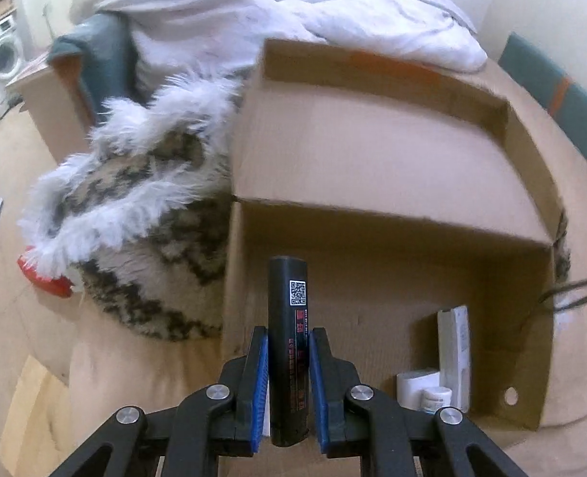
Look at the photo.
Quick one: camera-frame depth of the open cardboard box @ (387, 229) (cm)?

20.2

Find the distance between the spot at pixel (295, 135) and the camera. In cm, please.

21.6

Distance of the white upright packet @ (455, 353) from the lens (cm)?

22.6

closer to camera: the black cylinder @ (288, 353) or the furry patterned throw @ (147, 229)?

black cylinder

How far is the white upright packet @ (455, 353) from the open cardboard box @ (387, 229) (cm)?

13.8

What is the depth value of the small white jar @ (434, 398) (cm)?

20.5

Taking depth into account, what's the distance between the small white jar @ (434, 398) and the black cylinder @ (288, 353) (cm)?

18.3

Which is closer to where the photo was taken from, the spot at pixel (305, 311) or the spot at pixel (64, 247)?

spot at pixel (305, 311)

